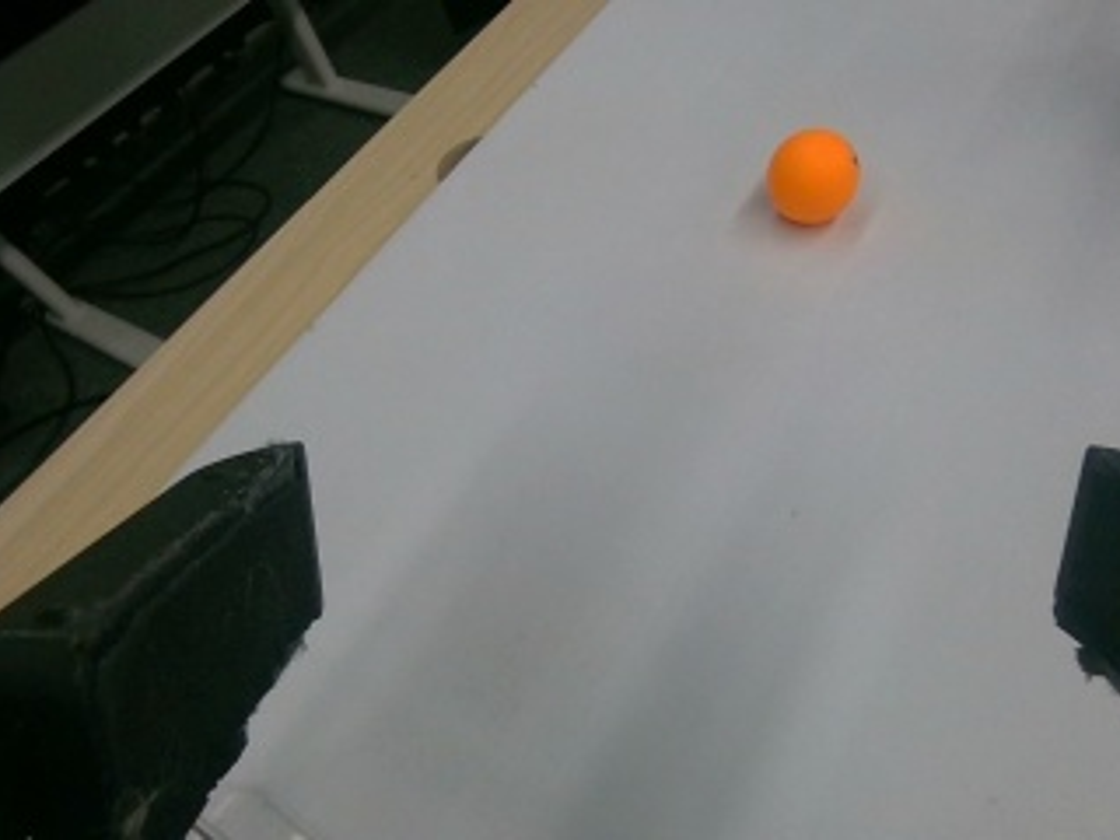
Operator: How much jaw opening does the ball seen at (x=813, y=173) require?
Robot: 3.9 centimeters
